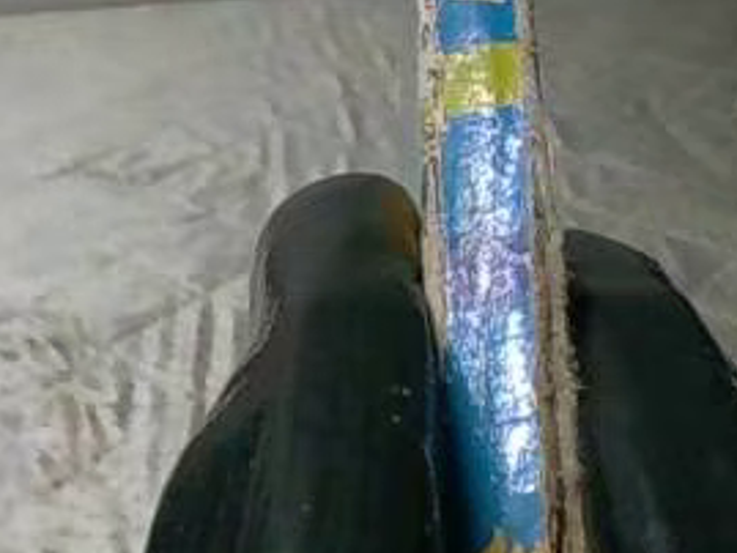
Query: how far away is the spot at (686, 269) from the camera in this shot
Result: 88 centimetres
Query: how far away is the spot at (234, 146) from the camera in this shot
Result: 111 centimetres
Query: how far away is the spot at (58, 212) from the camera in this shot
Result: 101 centimetres
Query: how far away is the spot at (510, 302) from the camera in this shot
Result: 7 centimetres
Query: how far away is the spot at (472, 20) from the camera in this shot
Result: 9 centimetres
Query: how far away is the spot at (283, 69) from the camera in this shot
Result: 129 centimetres
